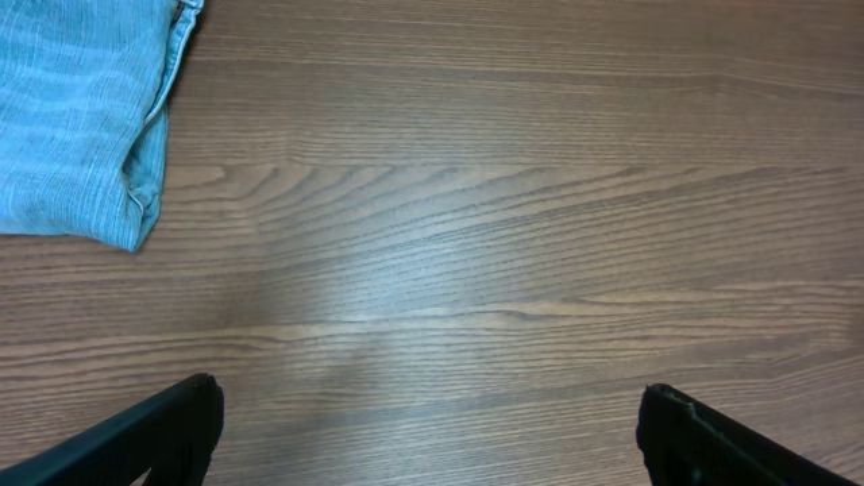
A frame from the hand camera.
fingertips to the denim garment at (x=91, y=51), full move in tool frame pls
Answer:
Left: 23.2 cm / up: 6.0 cm / forward: 25.0 cm.
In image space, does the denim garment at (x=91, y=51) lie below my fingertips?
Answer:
No.
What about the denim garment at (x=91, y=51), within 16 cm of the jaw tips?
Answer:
No.
